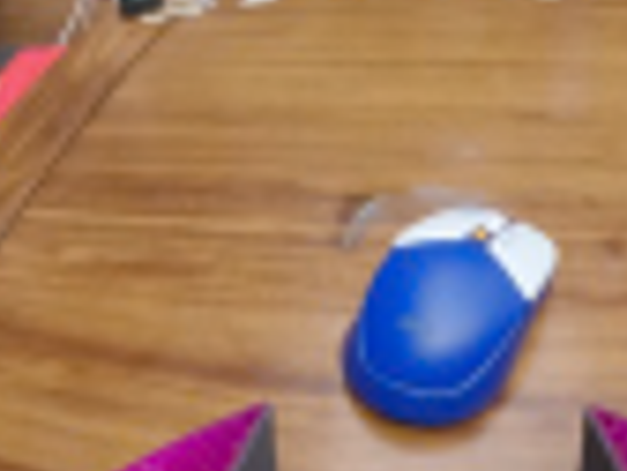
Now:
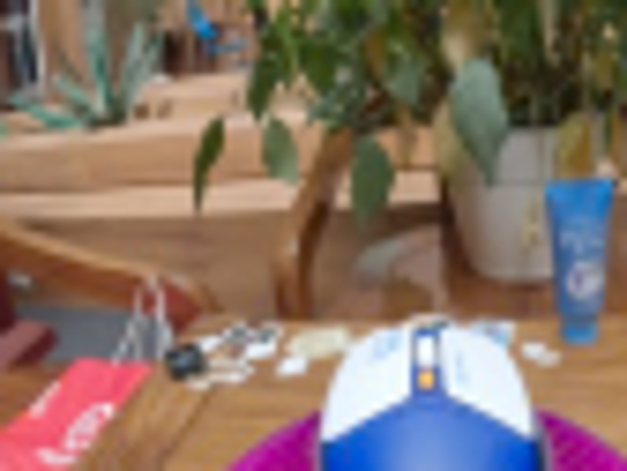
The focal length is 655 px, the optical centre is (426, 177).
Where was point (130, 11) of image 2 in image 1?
out of view
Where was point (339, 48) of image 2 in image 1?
out of view
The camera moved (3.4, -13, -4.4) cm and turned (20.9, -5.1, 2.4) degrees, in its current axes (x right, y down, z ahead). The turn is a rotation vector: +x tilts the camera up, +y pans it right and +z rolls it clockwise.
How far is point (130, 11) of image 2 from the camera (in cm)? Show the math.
Match in image 1: out of view, so can't triangulate
Depth by eye: about 548.3 cm
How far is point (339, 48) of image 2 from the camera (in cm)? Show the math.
Match in image 1: out of view, so can't triangulate
Depth by eye: about 118.8 cm
